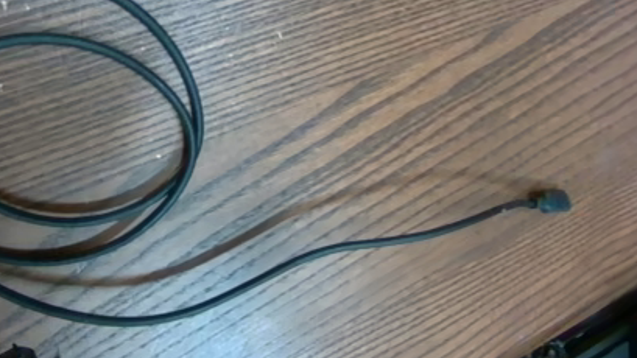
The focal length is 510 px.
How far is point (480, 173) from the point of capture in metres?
0.269

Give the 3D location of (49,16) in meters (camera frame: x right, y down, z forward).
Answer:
(-0.093, -0.056, 0.171)

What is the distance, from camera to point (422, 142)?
0.249m

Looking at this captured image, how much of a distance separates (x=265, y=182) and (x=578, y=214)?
0.200 m

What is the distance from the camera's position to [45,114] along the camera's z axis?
17.8cm

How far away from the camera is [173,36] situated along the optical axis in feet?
0.622

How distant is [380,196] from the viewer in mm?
248

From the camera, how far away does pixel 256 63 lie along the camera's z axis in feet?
0.673

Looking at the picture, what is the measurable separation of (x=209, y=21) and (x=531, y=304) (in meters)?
0.251

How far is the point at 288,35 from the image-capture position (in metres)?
0.208

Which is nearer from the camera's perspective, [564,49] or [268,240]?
[268,240]

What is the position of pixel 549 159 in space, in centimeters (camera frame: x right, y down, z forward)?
(12.7, -1.1, 28.7)

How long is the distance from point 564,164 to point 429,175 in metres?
0.092

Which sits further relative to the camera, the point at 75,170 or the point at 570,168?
the point at 570,168

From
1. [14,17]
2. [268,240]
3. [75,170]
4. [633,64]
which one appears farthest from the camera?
[633,64]

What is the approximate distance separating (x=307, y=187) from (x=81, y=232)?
97mm

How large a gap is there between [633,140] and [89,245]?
30.5 centimetres

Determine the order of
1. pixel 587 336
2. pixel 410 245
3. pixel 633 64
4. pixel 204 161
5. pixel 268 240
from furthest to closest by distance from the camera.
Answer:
pixel 587 336 > pixel 633 64 > pixel 410 245 > pixel 268 240 > pixel 204 161

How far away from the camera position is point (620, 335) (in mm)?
334

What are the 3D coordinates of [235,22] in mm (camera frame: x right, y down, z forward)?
(-32, -61, 198)

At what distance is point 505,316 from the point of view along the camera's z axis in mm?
307

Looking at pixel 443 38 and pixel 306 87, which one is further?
pixel 443 38

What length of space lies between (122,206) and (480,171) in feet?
0.583
